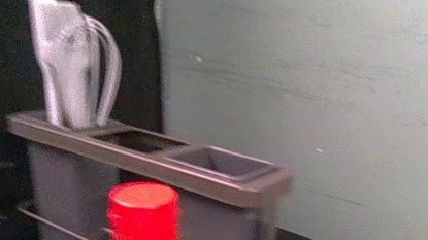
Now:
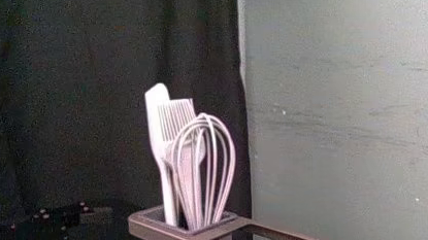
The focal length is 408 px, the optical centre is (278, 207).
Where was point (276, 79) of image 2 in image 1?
[193, 24]
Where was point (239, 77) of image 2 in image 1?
[153, 17]
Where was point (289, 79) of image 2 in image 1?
[205, 25]
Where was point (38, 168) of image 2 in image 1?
out of view
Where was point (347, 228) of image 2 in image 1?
hidden
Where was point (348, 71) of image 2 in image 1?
[261, 22]
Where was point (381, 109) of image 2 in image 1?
[290, 62]
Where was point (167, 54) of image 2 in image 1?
out of view
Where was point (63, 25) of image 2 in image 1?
out of view
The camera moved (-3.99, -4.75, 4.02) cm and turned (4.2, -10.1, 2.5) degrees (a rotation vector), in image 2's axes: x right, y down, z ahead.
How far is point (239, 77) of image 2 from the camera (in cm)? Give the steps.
Same point in image 1: (153, 17)
Lens distortion: small
With the camera's turn undone = (153, 17) rotated by (-4.2, 10.1, -2.5) degrees = (224, 62)
Disparity in x = 224 - 239 = -15 px
Pixels from centre = 224 - 278 = -54 px
Depth = (focal length · move right - pixels from centre · move ahead) / disparity = (408 · (-3.99) - (-54) · 4.02) / (-15) = (-1627.92 - (-217.08)) / (-15) = -1410.84 / (-15) = 94.1 cm
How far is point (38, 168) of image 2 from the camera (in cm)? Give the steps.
Same point in image 1: out of view, so can't triangulate
Depth by eye ≈ 78.9 cm
